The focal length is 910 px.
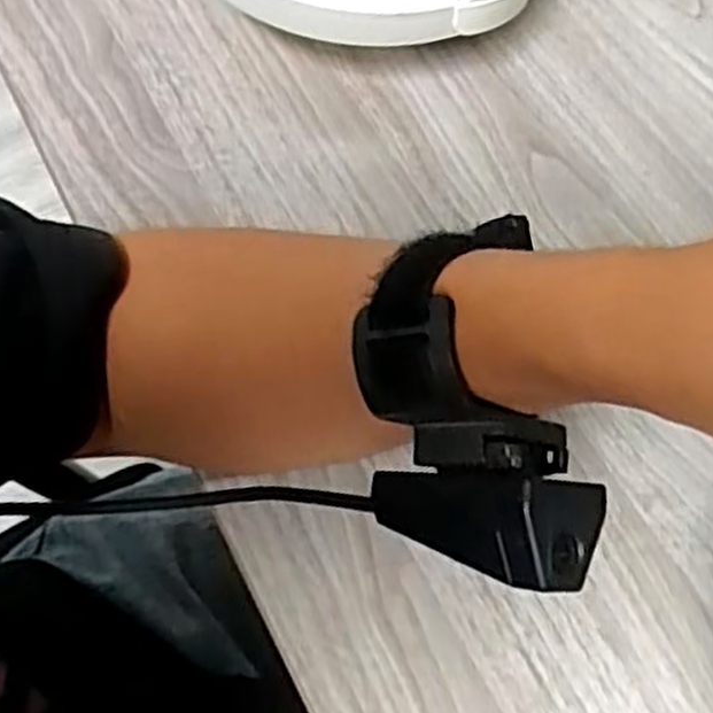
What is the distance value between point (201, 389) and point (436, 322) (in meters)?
0.091

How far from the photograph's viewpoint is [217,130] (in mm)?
445

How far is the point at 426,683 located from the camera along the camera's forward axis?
14.03 inches

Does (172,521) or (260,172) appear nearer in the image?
(260,172)

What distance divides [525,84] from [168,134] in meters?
0.178

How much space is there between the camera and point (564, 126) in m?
0.434

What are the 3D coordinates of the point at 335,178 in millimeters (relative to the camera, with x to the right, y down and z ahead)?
(-10, -87, 439)

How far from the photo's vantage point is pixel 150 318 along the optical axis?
30.5 cm

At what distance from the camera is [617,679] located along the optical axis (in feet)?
1.157

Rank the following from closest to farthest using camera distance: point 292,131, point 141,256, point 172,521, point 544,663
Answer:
point 141,256, point 544,663, point 292,131, point 172,521

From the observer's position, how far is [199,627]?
1.740 feet

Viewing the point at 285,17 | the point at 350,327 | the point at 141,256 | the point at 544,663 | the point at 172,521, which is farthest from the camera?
the point at 172,521

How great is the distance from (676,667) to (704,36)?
0.309 m

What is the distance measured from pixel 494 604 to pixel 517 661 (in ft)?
0.071

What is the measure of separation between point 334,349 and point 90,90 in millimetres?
267

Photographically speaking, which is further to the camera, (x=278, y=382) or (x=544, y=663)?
(x=544, y=663)

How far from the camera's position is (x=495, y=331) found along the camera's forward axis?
223 mm

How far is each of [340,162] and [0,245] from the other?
17.6 centimetres

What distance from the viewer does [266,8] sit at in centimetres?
40.0

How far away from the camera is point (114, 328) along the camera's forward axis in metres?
0.313

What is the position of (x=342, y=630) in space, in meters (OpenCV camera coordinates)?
(-0.004, 0.103, 0.365)

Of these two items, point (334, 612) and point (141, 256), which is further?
point (334, 612)

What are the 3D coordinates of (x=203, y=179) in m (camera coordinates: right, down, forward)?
(-0.073, -0.085, 0.441)
